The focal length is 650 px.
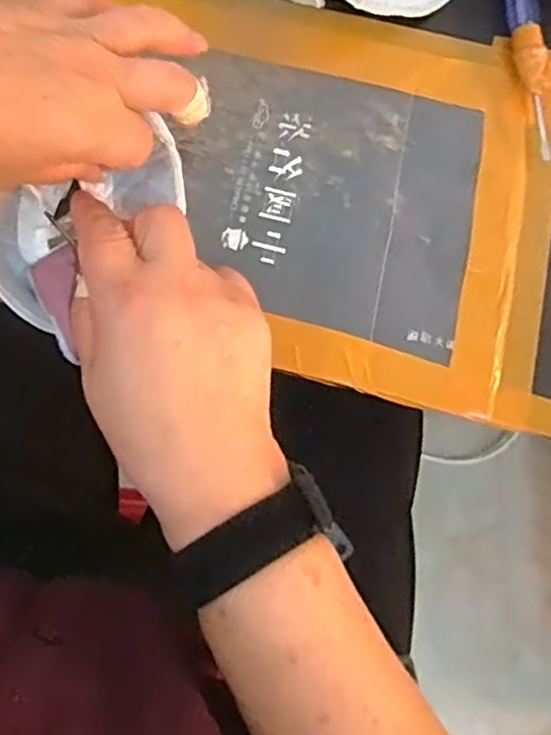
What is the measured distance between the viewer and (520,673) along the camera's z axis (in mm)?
1136

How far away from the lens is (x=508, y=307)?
356mm

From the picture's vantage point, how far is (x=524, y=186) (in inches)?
14.17

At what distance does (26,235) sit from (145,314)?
0.09m

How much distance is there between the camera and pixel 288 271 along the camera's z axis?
33.8 centimetres

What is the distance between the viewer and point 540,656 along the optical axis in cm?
114.2

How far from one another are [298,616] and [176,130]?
0.23 meters

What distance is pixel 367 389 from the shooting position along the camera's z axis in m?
0.34

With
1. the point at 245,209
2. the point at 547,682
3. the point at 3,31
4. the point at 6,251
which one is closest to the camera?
the point at 3,31

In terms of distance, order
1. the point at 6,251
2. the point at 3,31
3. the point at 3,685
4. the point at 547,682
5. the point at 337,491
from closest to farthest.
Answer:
the point at 3,31, the point at 3,685, the point at 6,251, the point at 337,491, the point at 547,682

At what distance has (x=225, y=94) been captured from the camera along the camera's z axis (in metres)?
0.34

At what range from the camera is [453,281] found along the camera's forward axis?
354 millimetres

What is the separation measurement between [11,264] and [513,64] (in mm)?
292

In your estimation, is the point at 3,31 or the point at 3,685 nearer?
the point at 3,31

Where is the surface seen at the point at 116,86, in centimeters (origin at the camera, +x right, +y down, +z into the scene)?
(-6.7, -12.0, 25.1)

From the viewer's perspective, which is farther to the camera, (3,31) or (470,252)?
(470,252)

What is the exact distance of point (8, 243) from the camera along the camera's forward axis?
29.6cm

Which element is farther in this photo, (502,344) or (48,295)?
(502,344)

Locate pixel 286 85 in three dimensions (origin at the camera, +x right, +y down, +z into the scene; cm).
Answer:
(0.7, -15.9, 34.4)

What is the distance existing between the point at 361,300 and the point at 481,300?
60 mm

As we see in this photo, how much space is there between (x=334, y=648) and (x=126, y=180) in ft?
0.73

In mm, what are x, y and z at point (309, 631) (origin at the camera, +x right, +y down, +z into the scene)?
(9, 90, 269)

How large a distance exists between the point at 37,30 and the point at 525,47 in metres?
0.27
